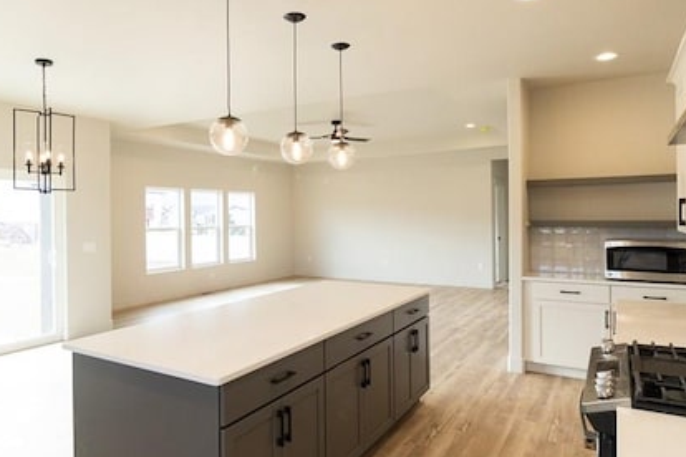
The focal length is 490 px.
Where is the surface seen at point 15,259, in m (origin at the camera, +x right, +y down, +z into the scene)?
(-3.74, 0.35, 5.22)

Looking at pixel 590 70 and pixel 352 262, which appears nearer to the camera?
pixel 590 70

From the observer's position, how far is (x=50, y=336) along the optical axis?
5.50 metres

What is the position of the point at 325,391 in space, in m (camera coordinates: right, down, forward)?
(-0.10, 0.81, 2.43)

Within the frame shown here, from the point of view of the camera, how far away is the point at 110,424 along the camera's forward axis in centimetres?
200

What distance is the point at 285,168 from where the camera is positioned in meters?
11.2

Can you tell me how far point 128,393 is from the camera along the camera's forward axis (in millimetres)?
1949

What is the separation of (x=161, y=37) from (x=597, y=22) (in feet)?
9.65

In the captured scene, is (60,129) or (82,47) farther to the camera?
(60,129)

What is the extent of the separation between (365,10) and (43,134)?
4201mm

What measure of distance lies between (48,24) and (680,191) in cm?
408

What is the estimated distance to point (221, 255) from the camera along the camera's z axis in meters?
9.55

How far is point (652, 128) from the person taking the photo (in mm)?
4708

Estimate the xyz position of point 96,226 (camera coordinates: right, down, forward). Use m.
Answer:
(-3.14, -0.03, 5.93)

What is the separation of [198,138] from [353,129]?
259cm

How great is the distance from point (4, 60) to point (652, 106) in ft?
18.2

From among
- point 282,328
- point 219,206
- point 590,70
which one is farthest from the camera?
point 219,206

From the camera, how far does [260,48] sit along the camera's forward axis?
3.66 metres

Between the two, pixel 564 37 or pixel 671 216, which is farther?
pixel 671 216

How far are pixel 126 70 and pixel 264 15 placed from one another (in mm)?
1692

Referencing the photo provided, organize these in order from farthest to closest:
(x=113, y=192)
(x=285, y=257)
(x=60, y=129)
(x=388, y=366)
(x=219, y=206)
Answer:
(x=285, y=257), (x=219, y=206), (x=113, y=192), (x=60, y=129), (x=388, y=366)

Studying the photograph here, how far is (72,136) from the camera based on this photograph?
18.4 ft

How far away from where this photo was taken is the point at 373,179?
34.8 feet
